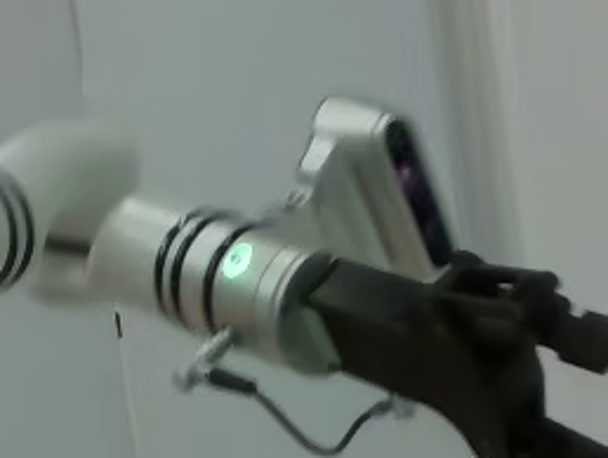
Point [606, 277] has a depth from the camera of 3.9 ft.
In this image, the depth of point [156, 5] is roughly 5.1 ft.
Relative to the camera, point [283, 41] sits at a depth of 5.0 ft.
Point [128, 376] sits 5.0 ft from the camera.
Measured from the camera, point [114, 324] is 5.0 ft away.
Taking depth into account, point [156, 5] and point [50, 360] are 1.3 ft apart.
